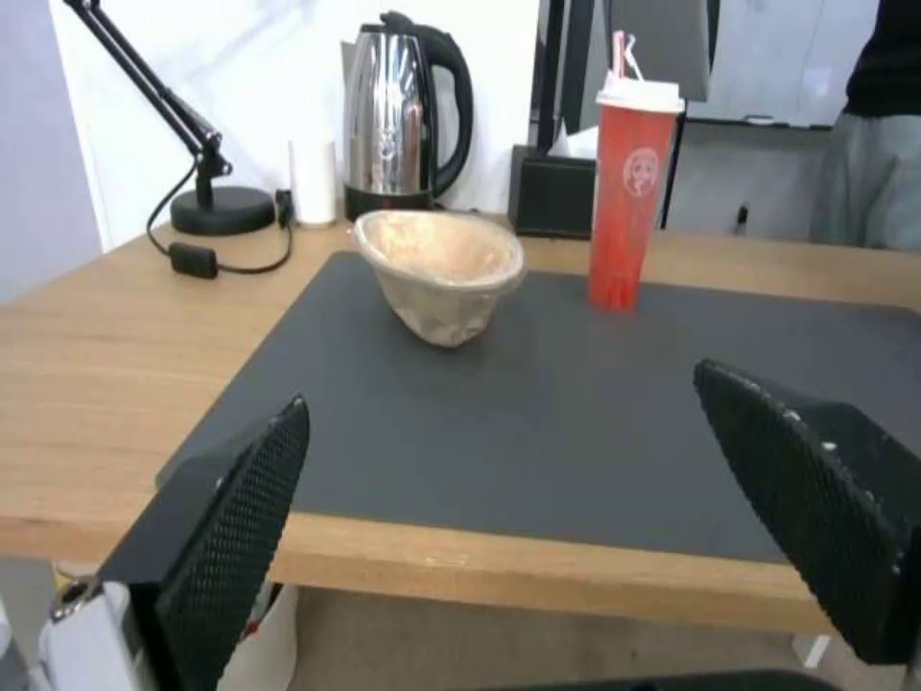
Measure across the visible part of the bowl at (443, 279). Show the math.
Physical size ~ 12.7 cm
Edge pixels: (377, 277), (519, 282)
Size in the image = sqrt((519 - 377)**2 + (282 - 277)**2) = 142 px
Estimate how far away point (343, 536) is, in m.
0.280
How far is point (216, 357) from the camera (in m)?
0.425
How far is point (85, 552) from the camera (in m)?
0.282
